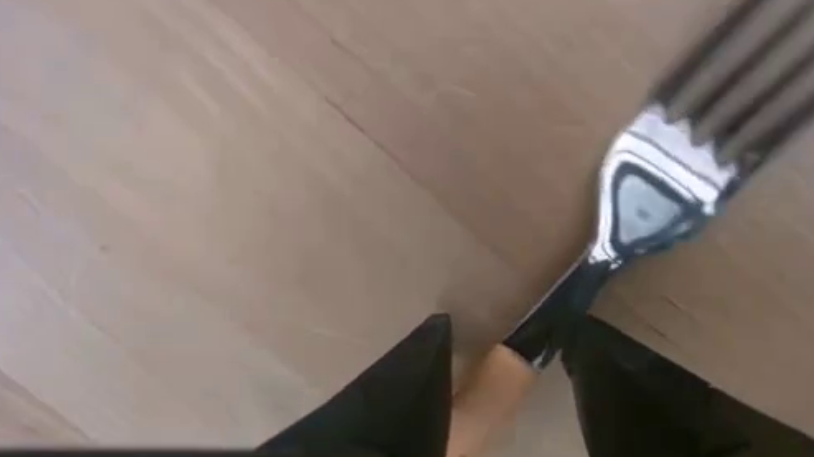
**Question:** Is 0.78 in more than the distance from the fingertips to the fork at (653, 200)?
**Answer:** no

